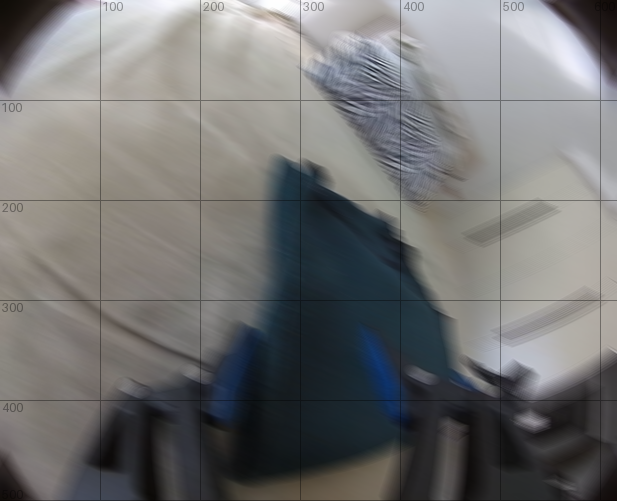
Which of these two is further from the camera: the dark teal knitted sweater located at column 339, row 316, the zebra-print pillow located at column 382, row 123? zebra-print pillow
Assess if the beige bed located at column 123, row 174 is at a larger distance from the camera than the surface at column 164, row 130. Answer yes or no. no
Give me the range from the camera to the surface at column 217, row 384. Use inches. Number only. 2.7
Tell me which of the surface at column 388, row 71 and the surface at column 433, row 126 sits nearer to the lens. surface at column 388, row 71
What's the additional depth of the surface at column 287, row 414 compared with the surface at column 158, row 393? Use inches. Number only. 2.1
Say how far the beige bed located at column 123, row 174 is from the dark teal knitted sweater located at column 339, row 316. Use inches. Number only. 7.0
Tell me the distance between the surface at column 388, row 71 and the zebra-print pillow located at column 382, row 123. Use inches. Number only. 7.7
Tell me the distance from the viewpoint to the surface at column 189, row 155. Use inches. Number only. 5.1
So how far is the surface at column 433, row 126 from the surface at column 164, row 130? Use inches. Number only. 39.4
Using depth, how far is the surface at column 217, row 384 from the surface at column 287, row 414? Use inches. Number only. 2.7
